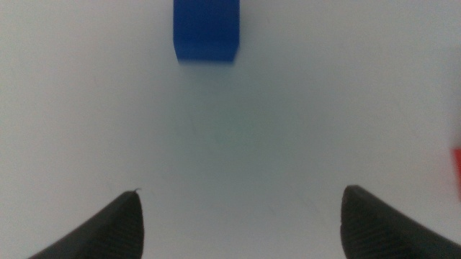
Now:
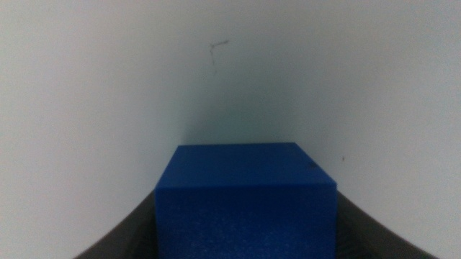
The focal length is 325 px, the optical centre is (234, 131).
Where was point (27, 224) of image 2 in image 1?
[100, 44]
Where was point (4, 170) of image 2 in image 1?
[94, 14]
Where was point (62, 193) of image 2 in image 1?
[122, 29]
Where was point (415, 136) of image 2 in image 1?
[307, 16]
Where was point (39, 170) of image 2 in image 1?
[112, 16]
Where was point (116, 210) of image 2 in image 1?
[148, 41]
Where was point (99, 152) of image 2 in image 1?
[143, 10]
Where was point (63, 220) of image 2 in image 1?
[120, 44]
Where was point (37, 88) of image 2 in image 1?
out of view
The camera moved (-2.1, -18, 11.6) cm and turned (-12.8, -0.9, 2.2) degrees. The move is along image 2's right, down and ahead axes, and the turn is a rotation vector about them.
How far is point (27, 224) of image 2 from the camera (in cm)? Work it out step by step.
Same point in image 1: (100, 44)
Lens distortion: small
Without the rotation = (100, 44) rotated by (12.8, 0.9, -2.2) degrees = (89, -33)
Shift in y = -33 − 224 = -257 px
Pixels from centre = -33 − 131 = -164 px
Depth = (focal length × move down − pixels from centre × move ahead) / shift = (325 × (-18) − (-164) × 11.6) / (-257) = (-5850 − (-1902.4)) / (-257) = -3947.6 / (-257) = 15.4 cm
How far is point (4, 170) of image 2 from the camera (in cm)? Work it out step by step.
Same point in image 1: (94, 14)
Lens distortion: small
Without the rotation = (94, 14) rotated by (12.8, 0.9, -2.2) degrees = (78, -69)
Shift in y = -69 − 170 = -239 px
Pixels from centre = -69 − 131 = -200 px
Depth = (focal length × move down − pixels from centre × move ahead) / shift = (325 × (-18) − (-200) × 11.6) / (-239) = (-5850 − (-2320)) / (-239) = -3530 / (-239) = 14.8 cm
